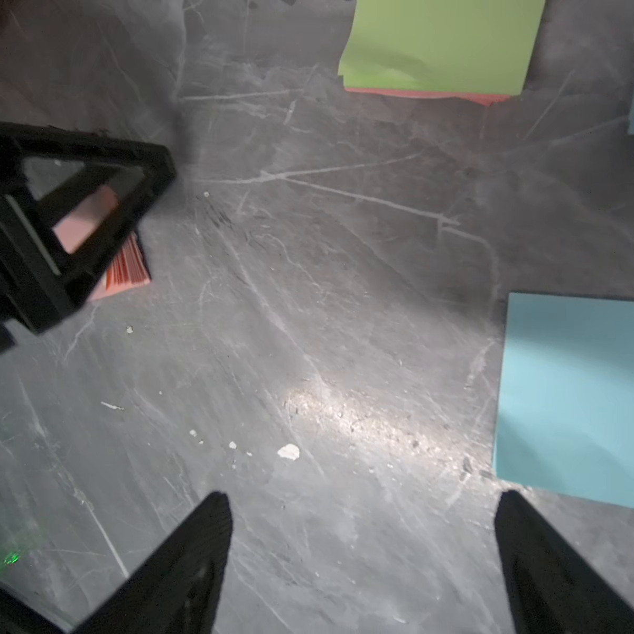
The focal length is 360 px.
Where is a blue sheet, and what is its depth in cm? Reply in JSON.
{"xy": [609, 368], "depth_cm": 14.6}
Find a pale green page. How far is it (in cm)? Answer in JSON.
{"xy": [419, 45], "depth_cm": 14.4}
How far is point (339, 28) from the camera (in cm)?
15.9
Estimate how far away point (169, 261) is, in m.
0.201
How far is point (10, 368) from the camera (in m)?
0.252
